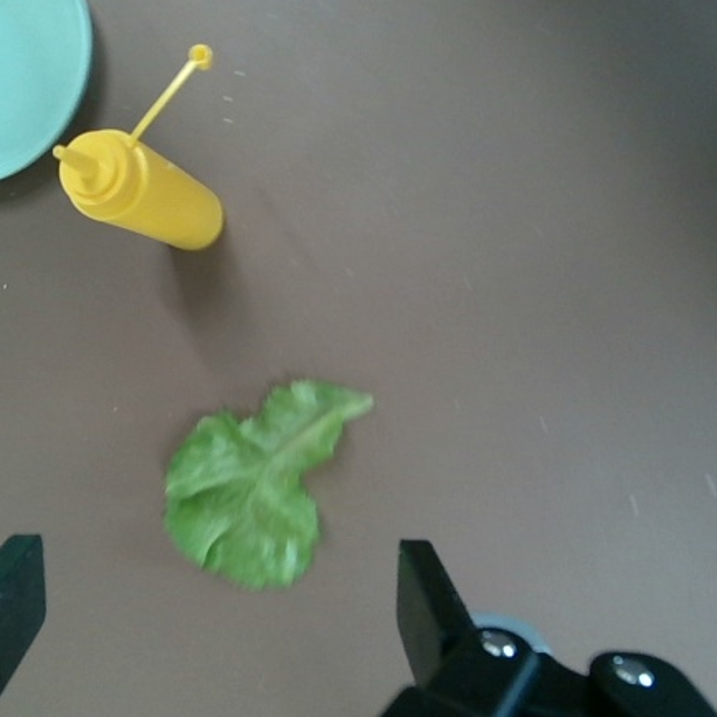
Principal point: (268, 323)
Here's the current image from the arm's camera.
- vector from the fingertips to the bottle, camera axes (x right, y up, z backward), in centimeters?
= (-5.5, 12.6, -17.5)
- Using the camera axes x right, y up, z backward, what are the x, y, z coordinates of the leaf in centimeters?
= (-0.8, -11.1, -44.1)
